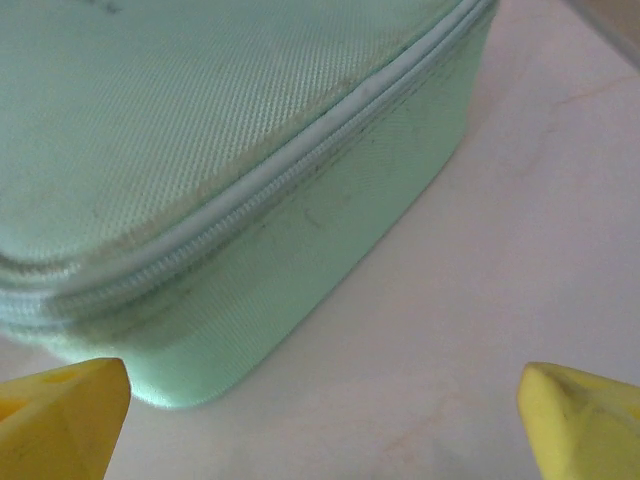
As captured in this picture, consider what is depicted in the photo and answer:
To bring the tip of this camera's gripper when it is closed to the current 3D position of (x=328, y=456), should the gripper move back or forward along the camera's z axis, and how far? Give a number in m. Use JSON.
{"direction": "forward", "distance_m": 0.043}

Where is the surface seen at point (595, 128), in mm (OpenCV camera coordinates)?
(158, -64, 222)

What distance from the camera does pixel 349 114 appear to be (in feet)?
0.330

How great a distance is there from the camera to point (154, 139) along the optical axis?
10.1 cm

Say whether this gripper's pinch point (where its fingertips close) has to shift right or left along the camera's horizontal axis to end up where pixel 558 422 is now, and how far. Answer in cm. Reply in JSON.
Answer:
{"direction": "right", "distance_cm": 4.8}

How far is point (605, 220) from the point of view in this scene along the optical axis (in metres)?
0.185

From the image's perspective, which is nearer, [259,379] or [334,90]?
[334,90]

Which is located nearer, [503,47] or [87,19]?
[87,19]

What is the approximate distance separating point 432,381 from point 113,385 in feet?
0.360

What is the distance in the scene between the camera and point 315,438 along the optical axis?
0.140m

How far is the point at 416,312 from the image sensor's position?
16.5 centimetres

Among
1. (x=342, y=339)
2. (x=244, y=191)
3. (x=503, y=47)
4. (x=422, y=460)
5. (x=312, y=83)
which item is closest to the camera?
(x=244, y=191)

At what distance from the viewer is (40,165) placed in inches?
3.93

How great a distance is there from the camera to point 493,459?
13.2 centimetres

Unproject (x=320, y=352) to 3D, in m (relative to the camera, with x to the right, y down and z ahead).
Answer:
(0.001, 0.045, 0.157)

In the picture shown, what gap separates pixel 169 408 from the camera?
0.147 m

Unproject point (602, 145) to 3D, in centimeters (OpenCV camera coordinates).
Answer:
(15.6, -5.2, 21.3)

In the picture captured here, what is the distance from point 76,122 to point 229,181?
0.176ft

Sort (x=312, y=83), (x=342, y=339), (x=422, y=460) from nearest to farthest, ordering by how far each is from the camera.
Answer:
1. (x=312, y=83)
2. (x=422, y=460)
3. (x=342, y=339)

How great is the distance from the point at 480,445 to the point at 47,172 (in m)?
0.157

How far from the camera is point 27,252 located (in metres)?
0.084

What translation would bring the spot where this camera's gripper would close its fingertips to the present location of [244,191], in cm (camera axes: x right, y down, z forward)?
(-1.8, -4.4, -0.6)

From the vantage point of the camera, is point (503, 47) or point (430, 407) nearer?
point (430, 407)

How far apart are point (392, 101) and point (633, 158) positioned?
0.175m

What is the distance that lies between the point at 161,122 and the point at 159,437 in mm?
112

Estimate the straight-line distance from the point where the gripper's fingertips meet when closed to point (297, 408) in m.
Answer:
0.061

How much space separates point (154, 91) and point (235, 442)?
0.121 metres
